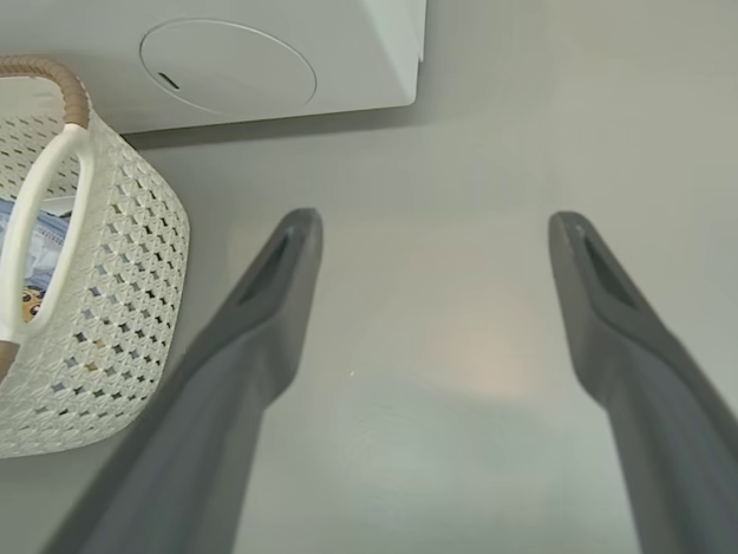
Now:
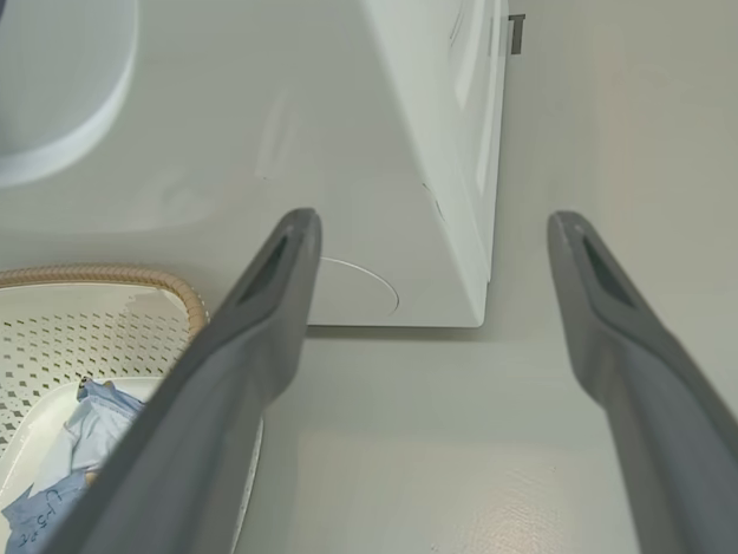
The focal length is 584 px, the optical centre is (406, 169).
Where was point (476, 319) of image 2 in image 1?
[407, 98]
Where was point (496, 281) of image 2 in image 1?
[432, 63]
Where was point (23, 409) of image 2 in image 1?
out of view
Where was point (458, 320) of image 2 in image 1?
[387, 100]
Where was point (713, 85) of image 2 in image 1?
out of view
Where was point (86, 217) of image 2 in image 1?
out of view
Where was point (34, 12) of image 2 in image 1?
out of view
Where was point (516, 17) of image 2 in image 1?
out of view
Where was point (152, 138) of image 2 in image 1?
out of view
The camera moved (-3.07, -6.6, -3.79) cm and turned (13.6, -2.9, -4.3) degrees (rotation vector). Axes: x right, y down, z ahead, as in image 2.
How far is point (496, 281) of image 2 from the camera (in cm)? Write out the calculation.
Match in image 1: (432, 63)
Lens distortion: small
Without the rotation = (432, 63) rotated by (-13.6, 2.9, 4.3) degrees = (464, 206)
Shift in y = 206 - 281 = -75 px
Pixels from centre = 206 - 169 = 37 px
Depth = (focal length * move down - pixels from centre * move ahead) / shift = (584 * (-6.6) - 37 * (-3.79)) / (-75) = (-3854.4 - (-140.23)) / (-75) = -3714.17 / (-75) = 49.5 cm
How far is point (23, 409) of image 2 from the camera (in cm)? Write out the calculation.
Match in image 1: out of view, so can't triangulate
Estimated depth: about 48.6 cm
